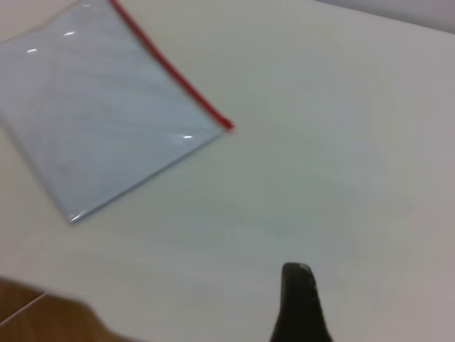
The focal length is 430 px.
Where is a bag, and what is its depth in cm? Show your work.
Location: (106, 122)
Endpoints: (17, 145), (164, 57)
Size in the image = sqrt((164 - 17)**2 + (145 - 57)**2) = 171 px
Real size ~ 24.1 cm
Distance from the camera = focal length * real size / size in the image = 430 * 24.1 / 171 = 60.6 cm
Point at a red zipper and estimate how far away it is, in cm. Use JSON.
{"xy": [171, 70], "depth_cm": 63.7}
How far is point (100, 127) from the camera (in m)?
0.576
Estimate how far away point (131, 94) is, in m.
0.610
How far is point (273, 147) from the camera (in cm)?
57.9
